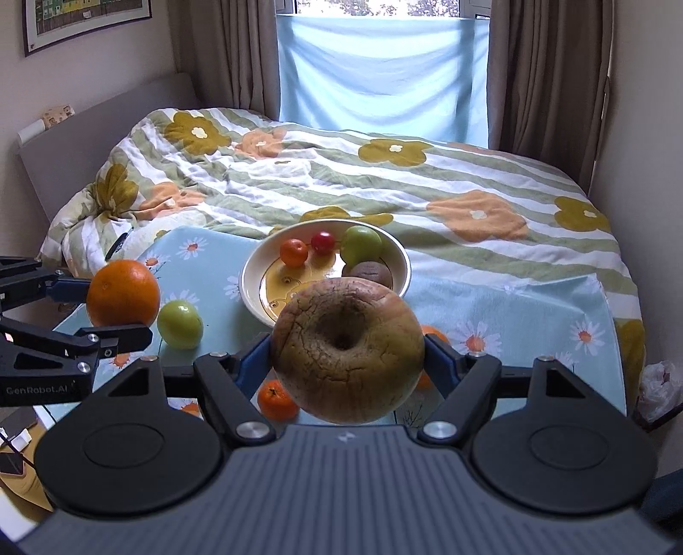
**Pixel (245, 33) from pixel (492, 310), distance, in cm? Reply in plain English.**
The real-world distance between pixel (245, 33) and pixel (492, 310) is approximately 166.8 cm.

**Pixel (185, 60) or pixel (579, 218), which one's closer? Reply in plain English.**
Out of pixel (579, 218) and pixel (185, 60), closest to the camera is pixel (579, 218).

**Assess if pixel (245, 33) is at a larger distance from the camera than pixel (354, 387). Write 1 for yes and 0 for no.**
1

**For this image, determine the depth of pixel (492, 310). Use cm. Reply in plain English.**
The picture puts pixel (492, 310) at a depth of 34.7 cm.

**Tell me which of pixel (404, 38) and pixel (526, 337) is more distant from the lens. Reply in plain English.**
Ranking pixel (404, 38) and pixel (526, 337) by depth, the farther comes out as pixel (404, 38).

**I need the actual distance from pixel (579, 218) to pixel (354, 387), not the on-screen one. Use cm. Reply in plain English.**
The distance from pixel (579, 218) to pixel (354, 387) is 99.6 cm.

